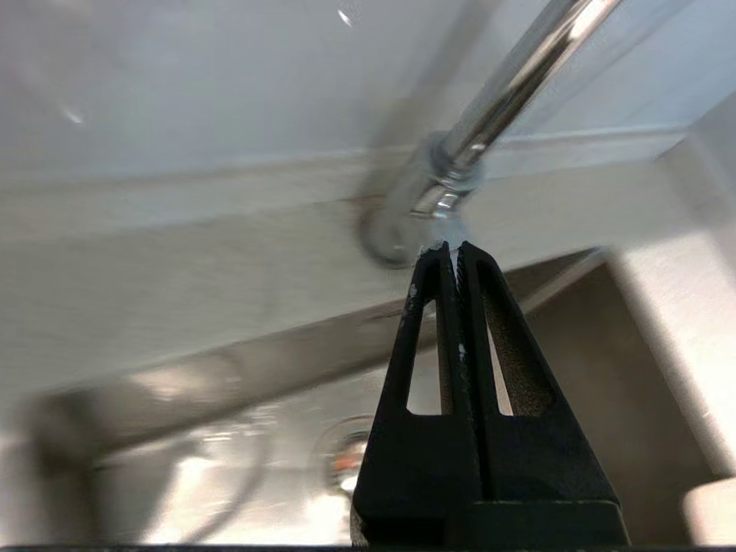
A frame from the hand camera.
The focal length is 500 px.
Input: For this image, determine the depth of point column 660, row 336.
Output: 47.3 centimeters
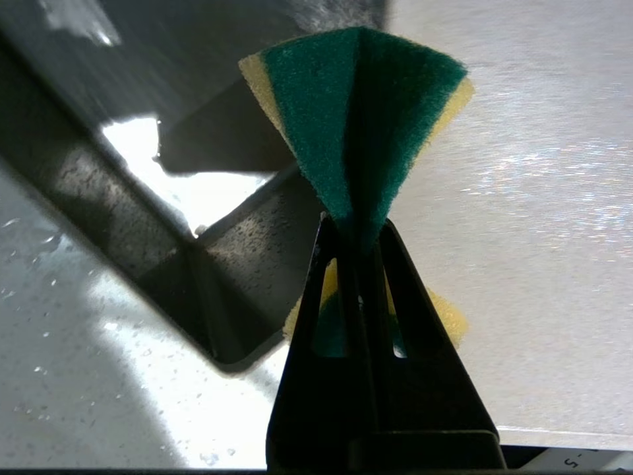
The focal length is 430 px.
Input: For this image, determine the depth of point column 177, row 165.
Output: 43.3 centimeters
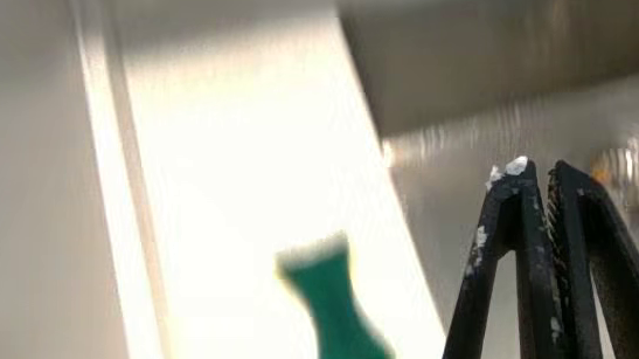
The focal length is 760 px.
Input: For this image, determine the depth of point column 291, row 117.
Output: 53.2 centimeters
